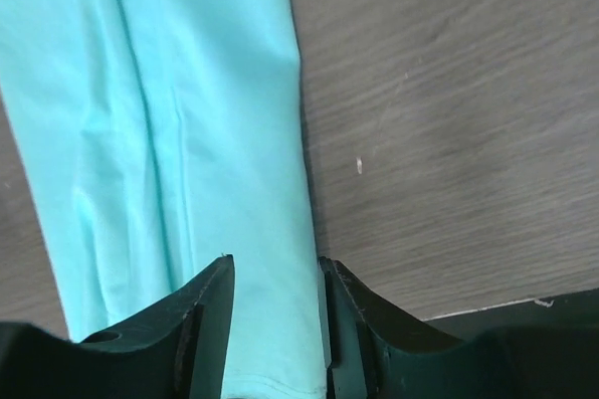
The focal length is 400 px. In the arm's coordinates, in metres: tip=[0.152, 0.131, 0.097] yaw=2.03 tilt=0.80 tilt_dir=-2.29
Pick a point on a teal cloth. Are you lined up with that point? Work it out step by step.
Teal cloth: at (152, 97)
Spot straight below the gripper: (334, 235)
Error right in the picture ≈ -0.120 m
Error up in the picture ≈ 0.083 m
Picture right, in the arm's axes = (cos(yaw), sin(yaw)) = (cos(2.03), sin(2.03)) = (-0.443, 0.896)
Picture up, in the arm's axes = (-sin(yaw), cos(yaw)) = (-0.896, -0.443)
Move = error right × picture right + error up × picture up = -0.120 × (-0.443, 0.896) + 0.083 × (-0.896, -0.443) = (-0.021, -0.144) m
New position = tip + move = (0.152, 0.131) + (-0.021, -0.144) = (0.131, -0.013) m
Length of the move = √((-0.021)² + (-0.144)²) = 0.146 m
Lined up (within 0.02 m)? 0.146 ≥ 0.02, so no
